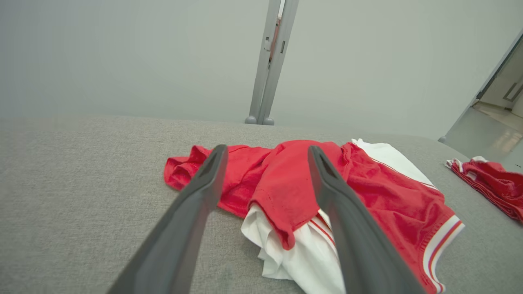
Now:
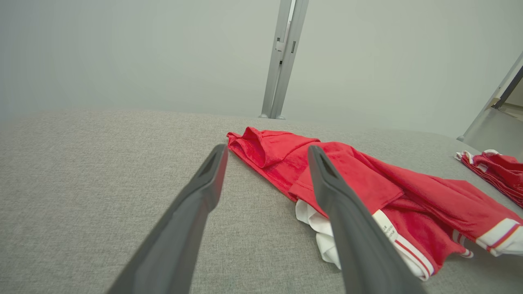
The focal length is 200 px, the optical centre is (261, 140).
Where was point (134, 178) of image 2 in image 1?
[105, 208]
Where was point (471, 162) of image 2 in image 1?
[461, 170]
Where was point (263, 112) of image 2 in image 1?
[250, 113]
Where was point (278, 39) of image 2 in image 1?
[266, 38]
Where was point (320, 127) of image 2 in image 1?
[312, 135]
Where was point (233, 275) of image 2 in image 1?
out of view
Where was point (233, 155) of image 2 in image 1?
hidden
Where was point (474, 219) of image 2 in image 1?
moved
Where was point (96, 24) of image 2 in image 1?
[65, 18]
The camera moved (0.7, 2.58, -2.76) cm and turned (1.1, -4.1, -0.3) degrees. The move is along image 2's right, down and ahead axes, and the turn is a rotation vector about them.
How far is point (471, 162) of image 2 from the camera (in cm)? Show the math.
Match in image 1: (461, 170)
Lens distortion: too large to triangulate
Estimated depth ≈ 38.8 cm
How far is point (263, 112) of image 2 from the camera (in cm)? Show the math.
Match in image 1: (250, 113)
Lens distortion: small
With the camera's turn undone = (250, 113) rotated by (-1.1, 4.1, 0.3) degrees = (264, 117)
Shift in y = 117 − 112 = 5 px, too small to triangulate
Estimated depth ≈ 73.8 cm
